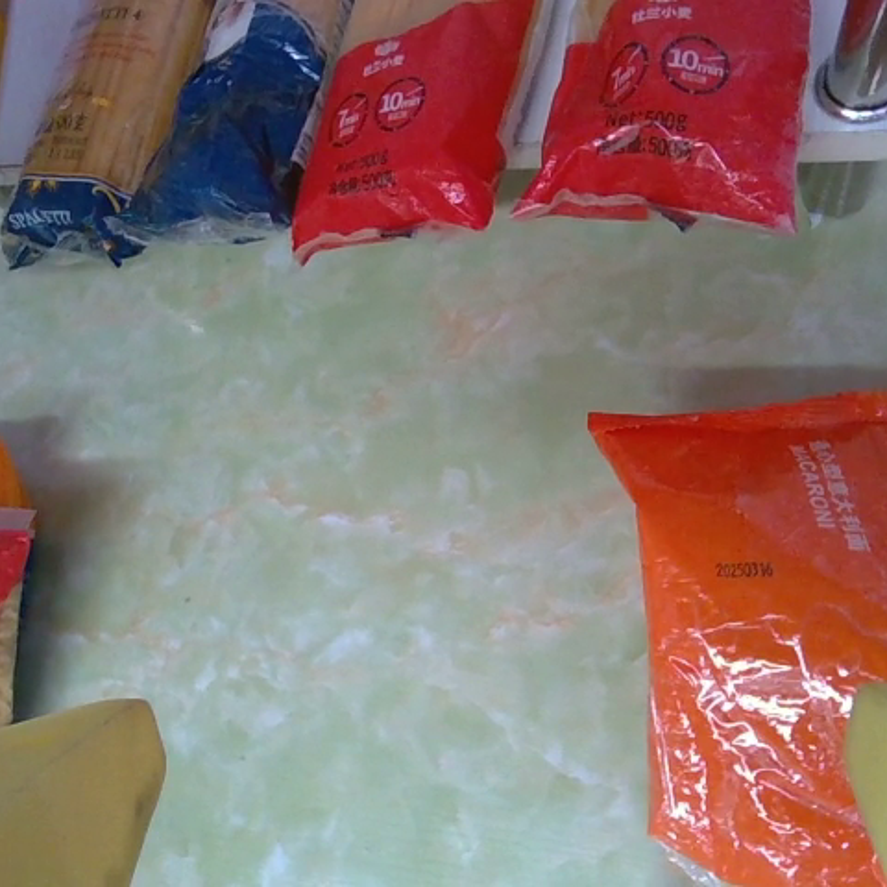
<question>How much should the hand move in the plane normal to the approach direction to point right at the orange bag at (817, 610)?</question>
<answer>Right: 4 inches, down: 2 inches.</answer>
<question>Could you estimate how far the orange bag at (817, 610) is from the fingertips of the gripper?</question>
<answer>About 6 inches.</answer>
